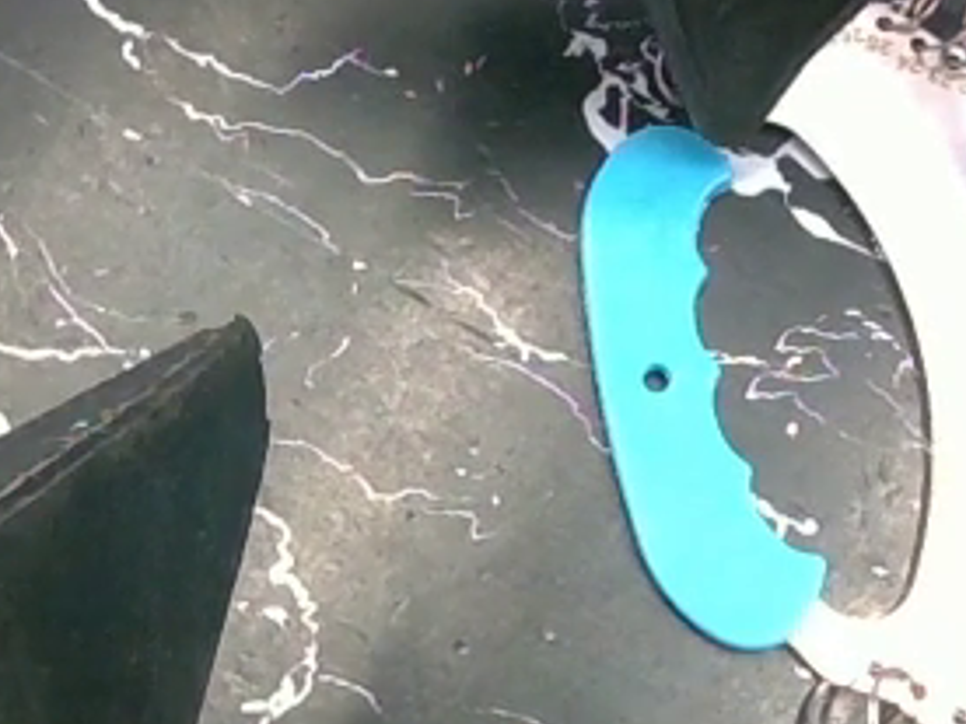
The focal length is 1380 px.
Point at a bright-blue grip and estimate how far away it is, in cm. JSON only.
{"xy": [719, 564], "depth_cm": 28.6}
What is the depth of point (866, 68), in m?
0.338
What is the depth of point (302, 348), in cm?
29.2
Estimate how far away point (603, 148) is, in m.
0.320
